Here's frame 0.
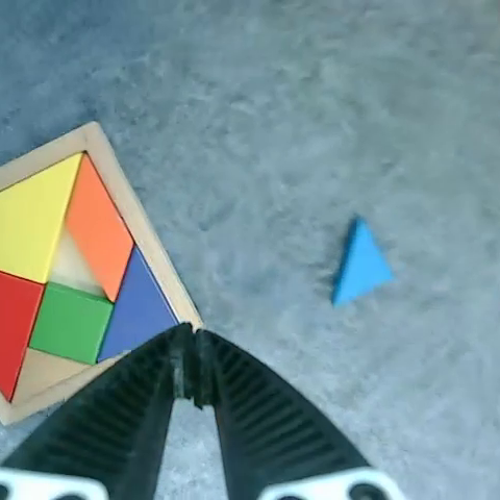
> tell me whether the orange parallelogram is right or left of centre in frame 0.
left
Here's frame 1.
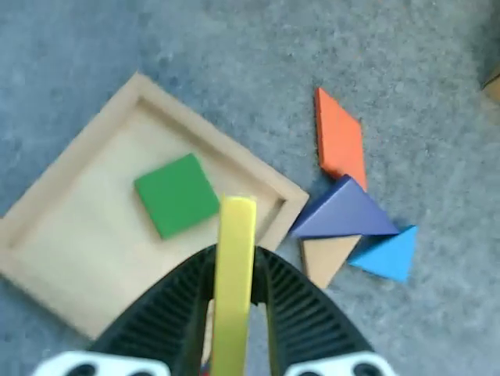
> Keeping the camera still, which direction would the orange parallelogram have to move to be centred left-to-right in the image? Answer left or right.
left
